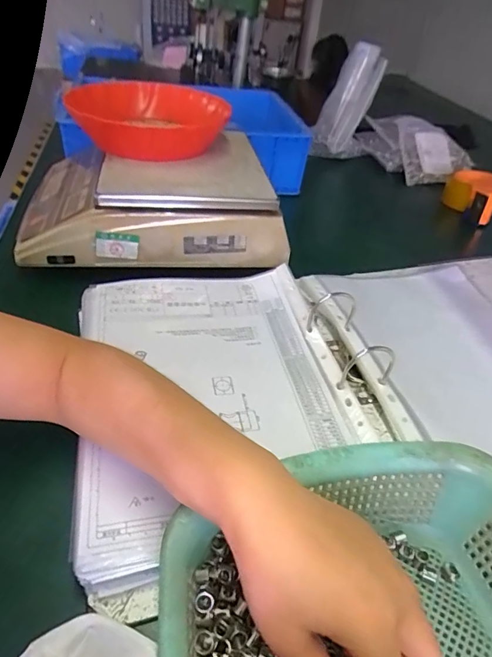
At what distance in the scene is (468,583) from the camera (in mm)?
288

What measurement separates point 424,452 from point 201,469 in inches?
5.84

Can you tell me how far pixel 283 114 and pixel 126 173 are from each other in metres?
0.382

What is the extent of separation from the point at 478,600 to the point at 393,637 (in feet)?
0.414

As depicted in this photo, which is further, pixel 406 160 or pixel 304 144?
pixel 406 160

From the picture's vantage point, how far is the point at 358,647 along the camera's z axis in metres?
0.194

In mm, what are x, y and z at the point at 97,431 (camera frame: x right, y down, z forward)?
(-99, 68, 291)

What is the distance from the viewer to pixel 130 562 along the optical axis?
0.911 feet

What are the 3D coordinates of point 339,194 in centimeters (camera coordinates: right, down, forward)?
(19.8, -28.2, 92.2)

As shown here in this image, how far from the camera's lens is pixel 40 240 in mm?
480

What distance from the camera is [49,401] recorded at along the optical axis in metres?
0.311

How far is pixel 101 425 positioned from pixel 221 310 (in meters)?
0.218

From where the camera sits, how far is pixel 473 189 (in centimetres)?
73.0

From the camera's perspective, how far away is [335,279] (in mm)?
543

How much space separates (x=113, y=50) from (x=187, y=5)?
0.913 metres

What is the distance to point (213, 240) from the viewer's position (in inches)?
20.06

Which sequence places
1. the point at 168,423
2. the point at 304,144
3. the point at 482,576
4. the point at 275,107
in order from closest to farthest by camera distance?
the point at 168,423 → the point at 482,576 → the point at 304,144 → the point at 275,107

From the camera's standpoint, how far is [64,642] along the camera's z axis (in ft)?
0.825

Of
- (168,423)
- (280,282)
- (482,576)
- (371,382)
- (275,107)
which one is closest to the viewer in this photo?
(168,423)

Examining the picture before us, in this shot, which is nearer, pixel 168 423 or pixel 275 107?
pixel 168 423

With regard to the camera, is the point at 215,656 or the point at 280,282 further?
the point at 280,282

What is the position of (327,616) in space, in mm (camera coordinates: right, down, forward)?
(37, 130, 198)

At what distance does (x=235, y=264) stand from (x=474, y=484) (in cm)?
35.0
